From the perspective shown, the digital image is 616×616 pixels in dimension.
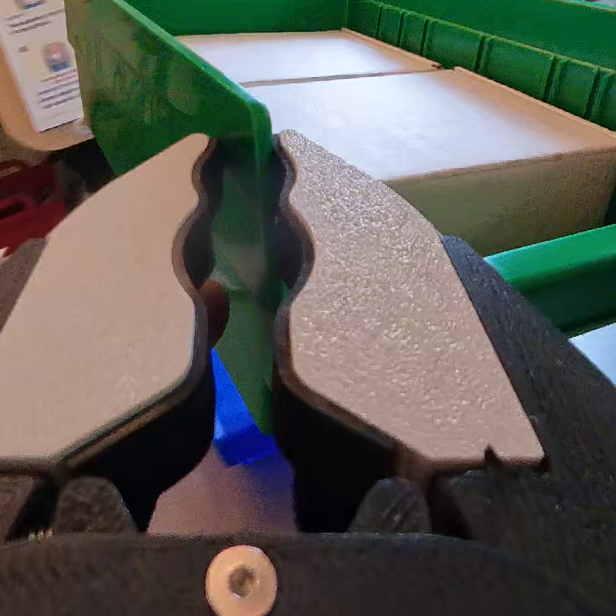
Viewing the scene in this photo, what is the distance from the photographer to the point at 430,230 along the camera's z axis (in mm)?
99

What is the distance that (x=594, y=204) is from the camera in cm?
25.5

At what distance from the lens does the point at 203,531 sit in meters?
0.398

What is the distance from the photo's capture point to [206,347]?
78 mm

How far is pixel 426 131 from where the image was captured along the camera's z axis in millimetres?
239

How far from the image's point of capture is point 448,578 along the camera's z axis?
5.8 cm

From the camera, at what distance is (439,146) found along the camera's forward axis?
0.744 ft

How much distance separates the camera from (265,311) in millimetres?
147

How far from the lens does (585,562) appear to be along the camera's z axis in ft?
0.213
